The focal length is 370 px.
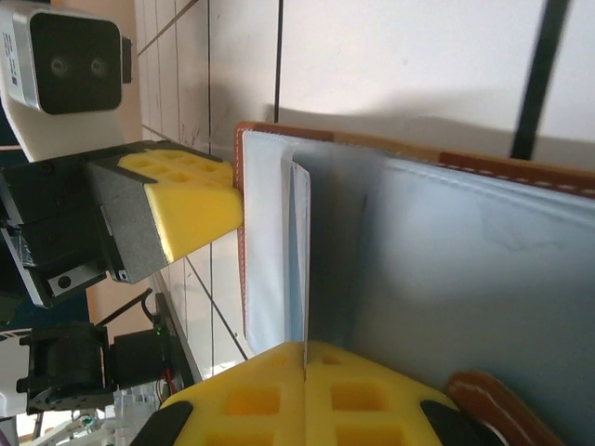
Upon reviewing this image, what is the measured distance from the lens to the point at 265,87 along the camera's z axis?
5.95 inches

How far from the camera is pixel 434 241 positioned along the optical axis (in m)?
0.08

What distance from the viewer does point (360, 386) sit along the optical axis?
0.231 feet

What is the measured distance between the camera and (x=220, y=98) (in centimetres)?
20.6

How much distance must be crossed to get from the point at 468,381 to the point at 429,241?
28 millimetres

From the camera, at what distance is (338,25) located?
10.3 cm

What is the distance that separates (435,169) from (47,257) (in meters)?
0.17

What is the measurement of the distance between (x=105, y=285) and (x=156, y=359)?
345mm

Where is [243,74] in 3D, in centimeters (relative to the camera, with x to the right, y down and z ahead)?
(-2.5, -7.2, 17.2)

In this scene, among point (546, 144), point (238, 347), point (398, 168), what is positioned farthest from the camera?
point (238, 347)

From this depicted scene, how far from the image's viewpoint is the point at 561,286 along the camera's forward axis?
0.185 feet

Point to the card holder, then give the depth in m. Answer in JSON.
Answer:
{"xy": [483, 163], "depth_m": 0.065}

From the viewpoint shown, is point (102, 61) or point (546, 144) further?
point (102, 61)

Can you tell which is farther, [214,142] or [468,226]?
[214,142]

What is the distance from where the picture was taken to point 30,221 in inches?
6.12

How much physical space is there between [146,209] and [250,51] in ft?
0.27

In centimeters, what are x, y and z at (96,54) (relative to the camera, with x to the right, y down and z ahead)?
(-9.5, -8.1, 17.1)

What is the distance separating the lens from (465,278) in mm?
71
